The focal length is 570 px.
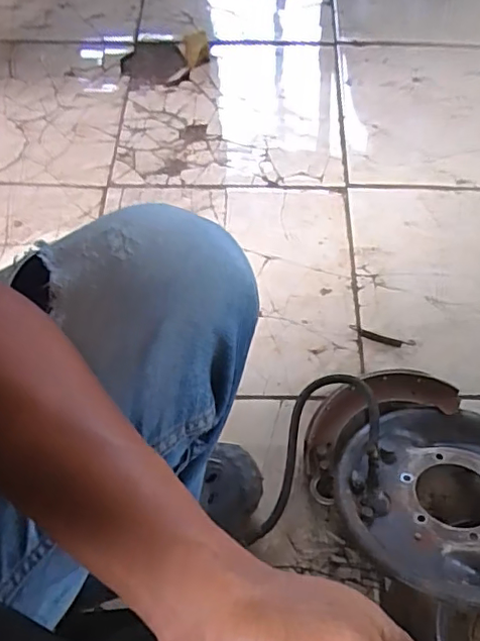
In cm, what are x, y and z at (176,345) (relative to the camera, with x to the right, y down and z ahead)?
(-3.6, 1.5, 33.1)

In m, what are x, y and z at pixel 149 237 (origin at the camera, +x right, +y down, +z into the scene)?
(-0.049, -0.044, 0.330)

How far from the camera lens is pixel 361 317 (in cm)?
84.9

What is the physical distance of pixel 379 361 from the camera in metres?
0.792

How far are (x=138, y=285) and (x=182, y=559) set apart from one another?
15.6cm

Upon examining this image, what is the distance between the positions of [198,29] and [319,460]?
91.8 cm

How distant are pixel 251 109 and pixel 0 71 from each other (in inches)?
18.84

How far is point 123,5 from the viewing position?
121.6cm

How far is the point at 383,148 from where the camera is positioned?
1.054 meters

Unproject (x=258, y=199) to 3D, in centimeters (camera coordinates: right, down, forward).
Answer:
(3.4, -20.1, 101.0)

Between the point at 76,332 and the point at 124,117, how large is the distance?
2.832 ft

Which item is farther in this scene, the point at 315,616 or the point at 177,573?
the point at 177,573

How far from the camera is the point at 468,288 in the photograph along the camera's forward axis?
0.861m

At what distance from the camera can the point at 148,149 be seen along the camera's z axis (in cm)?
106.3

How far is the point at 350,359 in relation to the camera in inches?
31.58

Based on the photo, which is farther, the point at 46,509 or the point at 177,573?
the point at 46,509

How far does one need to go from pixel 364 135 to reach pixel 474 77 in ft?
0.848

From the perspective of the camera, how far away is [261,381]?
788 mm

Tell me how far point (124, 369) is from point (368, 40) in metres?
1.110

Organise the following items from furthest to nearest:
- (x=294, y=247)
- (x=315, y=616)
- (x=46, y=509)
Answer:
(x=294, y=247) > (x=46, y=509) > (x=315, y=616)

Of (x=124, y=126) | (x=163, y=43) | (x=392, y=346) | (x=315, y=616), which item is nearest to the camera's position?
(x=315, y=616)

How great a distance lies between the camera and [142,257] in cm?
32.7
